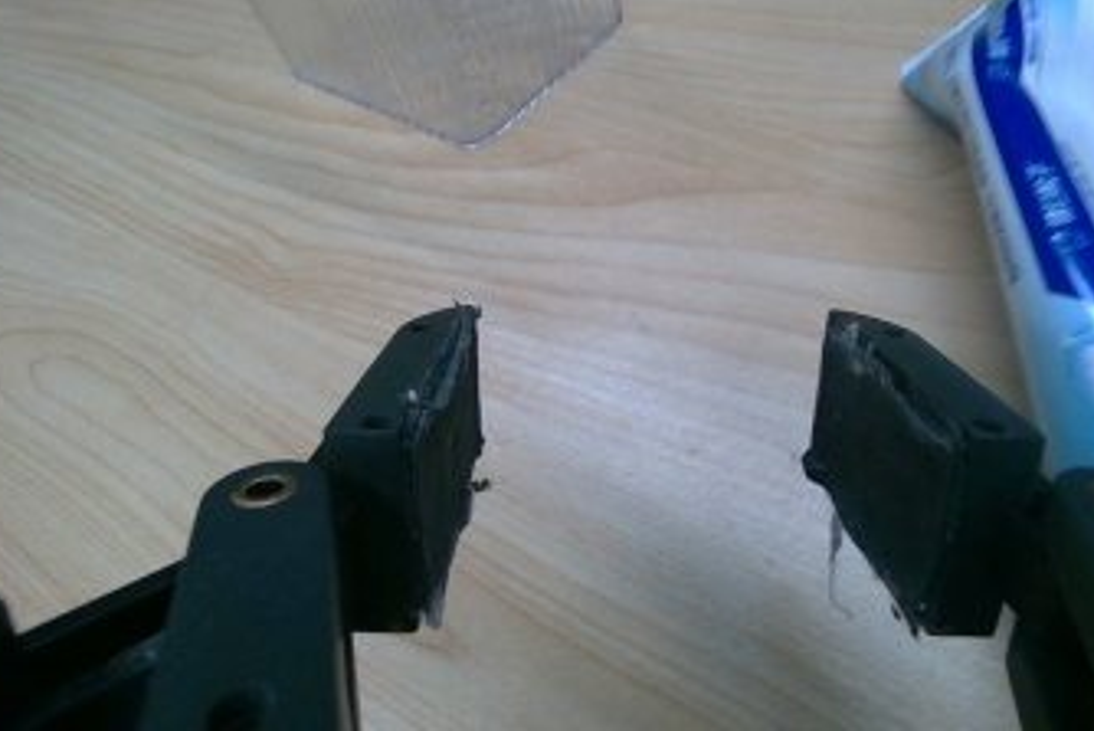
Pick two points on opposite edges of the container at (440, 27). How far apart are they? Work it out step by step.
Physical size ≈ 11.0 cm
Edge pixels: (276, 44), (597, 44)
Size in the image = 597 - 276 = 321 px
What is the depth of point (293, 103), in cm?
25.1
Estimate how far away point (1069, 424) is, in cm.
10.9
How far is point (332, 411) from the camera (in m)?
0.169
